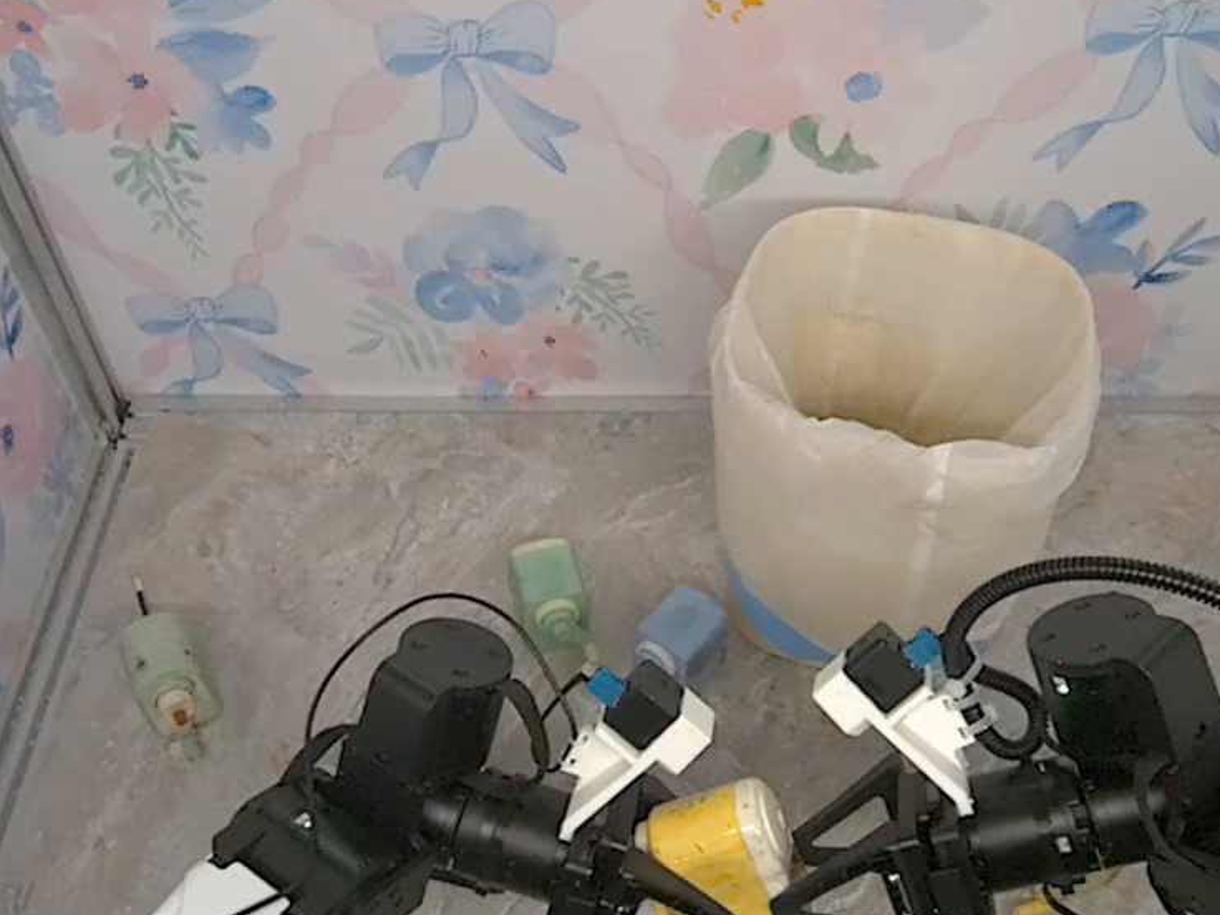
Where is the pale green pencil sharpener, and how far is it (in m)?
(171, 682), 0.943 m
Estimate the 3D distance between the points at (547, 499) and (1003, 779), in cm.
63.6
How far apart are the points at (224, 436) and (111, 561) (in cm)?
16.5
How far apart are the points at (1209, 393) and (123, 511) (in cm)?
108.3
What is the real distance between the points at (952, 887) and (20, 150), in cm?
94.9
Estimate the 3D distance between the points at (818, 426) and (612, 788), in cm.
30.5
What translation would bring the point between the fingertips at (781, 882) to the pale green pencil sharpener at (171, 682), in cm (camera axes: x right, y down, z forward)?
-42.7, -6.6, 30.7
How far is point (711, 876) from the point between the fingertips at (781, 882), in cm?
4.6
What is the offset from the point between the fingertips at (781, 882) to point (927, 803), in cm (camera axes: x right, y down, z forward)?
6.3, -5.2, -5.1
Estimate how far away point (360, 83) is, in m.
1.003
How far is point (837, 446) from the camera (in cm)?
80.0
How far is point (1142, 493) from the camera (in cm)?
117.1
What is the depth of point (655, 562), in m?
1.110
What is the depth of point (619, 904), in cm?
59.9
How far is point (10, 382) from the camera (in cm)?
110.6
